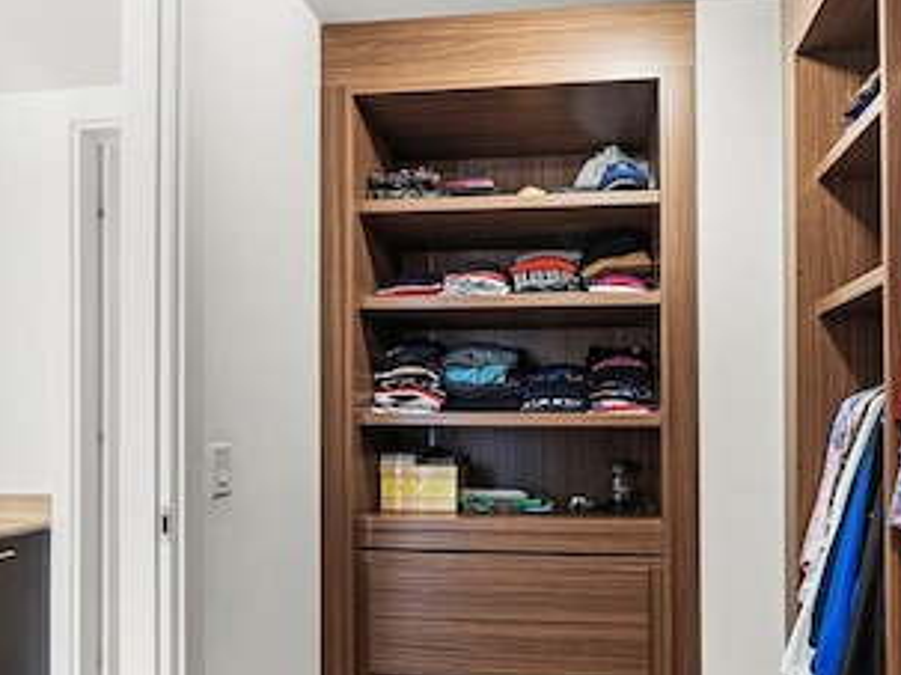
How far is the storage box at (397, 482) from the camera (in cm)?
250.2
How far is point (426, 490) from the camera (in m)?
2.482
